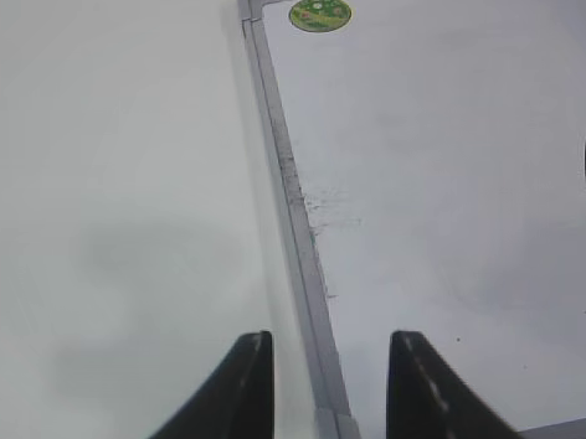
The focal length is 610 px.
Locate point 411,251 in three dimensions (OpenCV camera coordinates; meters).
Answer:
(0.071, 0.019, 0.364)

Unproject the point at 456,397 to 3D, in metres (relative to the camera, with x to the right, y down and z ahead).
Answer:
(0.024, 0.026, 0.090)

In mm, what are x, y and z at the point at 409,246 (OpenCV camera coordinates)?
(70, 16, 366)

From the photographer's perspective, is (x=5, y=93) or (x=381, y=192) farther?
(x=5, y=93)

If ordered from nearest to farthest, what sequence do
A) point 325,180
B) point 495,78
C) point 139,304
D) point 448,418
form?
point 448,418 → point 139,304 → point 325,180 → point 495,78

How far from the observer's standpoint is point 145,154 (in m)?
0.444

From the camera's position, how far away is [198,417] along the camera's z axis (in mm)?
86

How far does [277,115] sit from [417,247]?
0.154 m

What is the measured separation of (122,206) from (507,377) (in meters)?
0.262

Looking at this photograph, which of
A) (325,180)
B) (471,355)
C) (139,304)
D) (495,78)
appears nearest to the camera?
(471,355)

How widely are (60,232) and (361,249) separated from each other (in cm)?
19.5

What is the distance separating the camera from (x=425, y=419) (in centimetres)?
8.6

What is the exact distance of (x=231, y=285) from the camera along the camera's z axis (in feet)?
1.202

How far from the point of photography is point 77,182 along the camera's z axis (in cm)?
42.9

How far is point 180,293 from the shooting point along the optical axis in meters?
0.366

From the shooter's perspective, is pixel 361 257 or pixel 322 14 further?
pixel 322 14

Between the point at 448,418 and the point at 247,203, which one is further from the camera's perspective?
the point at 247,203

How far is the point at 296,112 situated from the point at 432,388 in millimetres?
375

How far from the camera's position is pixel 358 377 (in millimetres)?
317

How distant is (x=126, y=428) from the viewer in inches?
12.48

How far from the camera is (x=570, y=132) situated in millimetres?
418

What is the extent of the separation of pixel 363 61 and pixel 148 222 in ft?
0.701

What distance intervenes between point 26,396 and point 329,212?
0.199 metres
